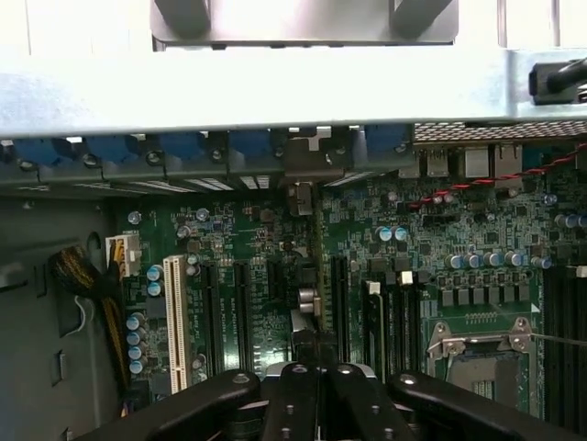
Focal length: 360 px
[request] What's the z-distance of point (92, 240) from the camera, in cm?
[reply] About 20.3 cm from the camera.
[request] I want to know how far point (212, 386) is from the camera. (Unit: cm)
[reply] The camera is 9.4 cm from point (212, 386).
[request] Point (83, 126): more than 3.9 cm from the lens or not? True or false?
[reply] true
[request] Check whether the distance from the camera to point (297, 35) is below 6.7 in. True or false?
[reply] false
